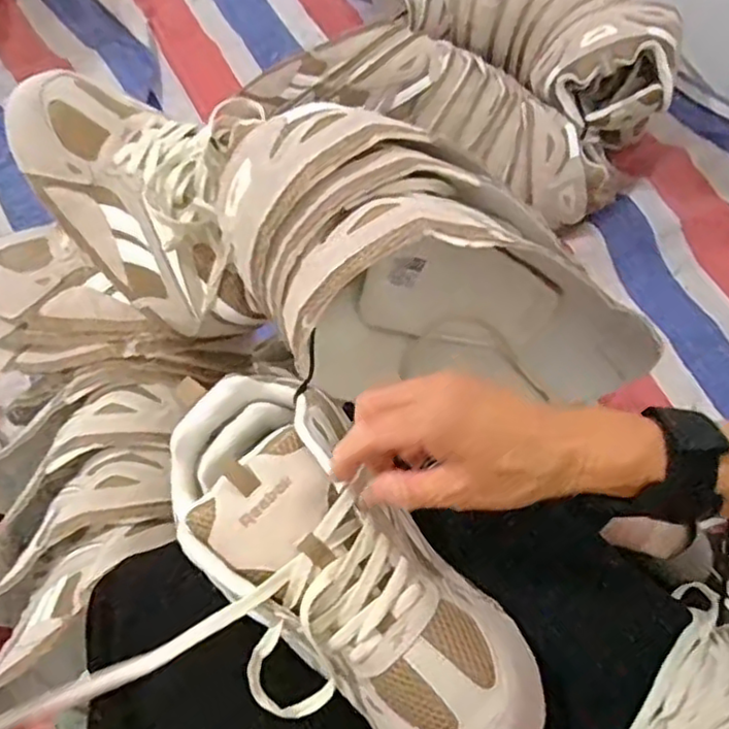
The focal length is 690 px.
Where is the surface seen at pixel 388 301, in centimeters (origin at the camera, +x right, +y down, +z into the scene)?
(1.6, -4.2, 46.8)

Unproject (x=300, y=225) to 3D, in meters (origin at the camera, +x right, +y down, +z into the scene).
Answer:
(-0.037, -0.080, 0.398)

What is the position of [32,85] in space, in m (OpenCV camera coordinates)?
(-0.236, -0.199, 0.497)

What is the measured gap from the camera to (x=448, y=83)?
2.706 feet

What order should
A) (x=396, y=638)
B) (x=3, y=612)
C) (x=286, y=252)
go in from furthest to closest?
(x=3, y=612)
(x=286, y=252)
(x=396, y=638)

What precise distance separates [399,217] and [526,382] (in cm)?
18.1

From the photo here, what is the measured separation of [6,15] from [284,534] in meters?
1.061

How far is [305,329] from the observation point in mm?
391

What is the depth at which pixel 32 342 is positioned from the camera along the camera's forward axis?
0.544 meters

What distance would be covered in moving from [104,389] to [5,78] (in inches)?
27.90

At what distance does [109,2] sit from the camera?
107.7 centimetres

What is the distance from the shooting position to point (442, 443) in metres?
0.320

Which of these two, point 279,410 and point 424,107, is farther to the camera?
point 424,107

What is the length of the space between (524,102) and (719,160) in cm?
27.9

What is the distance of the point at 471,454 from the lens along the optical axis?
316 millimetres

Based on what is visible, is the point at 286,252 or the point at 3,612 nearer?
the point at 286,252

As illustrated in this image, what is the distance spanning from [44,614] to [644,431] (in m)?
0.445

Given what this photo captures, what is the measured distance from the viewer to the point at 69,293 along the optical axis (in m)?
0.526

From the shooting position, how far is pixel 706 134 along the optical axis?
882 mm

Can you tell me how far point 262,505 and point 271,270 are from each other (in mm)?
141

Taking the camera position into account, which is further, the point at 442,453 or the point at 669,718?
the point at 669,718

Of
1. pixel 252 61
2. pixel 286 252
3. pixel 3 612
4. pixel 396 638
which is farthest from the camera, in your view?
pixel 252 61

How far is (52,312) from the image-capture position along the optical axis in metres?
0.532
